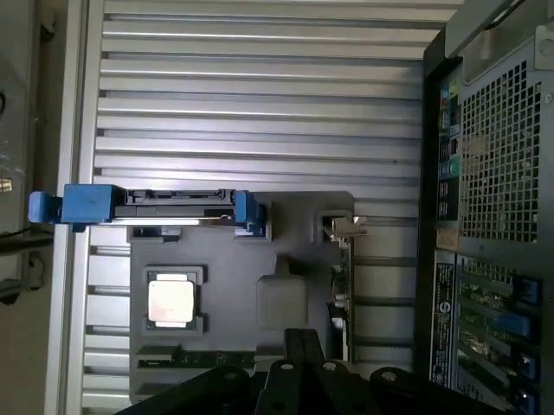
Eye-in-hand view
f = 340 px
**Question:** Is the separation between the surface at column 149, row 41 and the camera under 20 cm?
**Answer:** Nope

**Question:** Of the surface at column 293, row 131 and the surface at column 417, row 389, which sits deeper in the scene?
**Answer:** The surface at column 293, row 131

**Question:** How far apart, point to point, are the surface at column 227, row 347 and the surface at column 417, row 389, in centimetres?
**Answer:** 26 cm

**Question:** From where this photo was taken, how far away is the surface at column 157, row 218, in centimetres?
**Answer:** 18 cm

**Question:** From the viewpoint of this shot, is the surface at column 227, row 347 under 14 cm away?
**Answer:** Nope

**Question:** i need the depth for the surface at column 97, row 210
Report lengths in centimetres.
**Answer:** 18 cm

